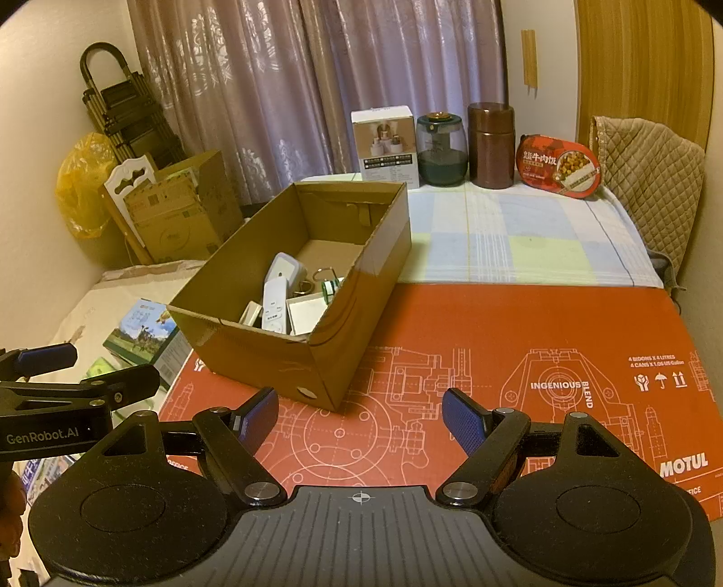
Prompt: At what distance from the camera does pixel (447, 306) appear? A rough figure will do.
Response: 0.48 metres

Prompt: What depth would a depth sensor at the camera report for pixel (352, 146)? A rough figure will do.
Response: 1.55 metres

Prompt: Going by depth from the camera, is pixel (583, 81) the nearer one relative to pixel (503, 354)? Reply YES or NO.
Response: NO

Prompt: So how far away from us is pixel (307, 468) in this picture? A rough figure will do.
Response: 0.34 metres

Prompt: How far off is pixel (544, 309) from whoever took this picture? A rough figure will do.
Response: 0.44 metres

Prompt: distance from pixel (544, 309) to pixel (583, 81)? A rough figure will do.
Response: 0.63 metres

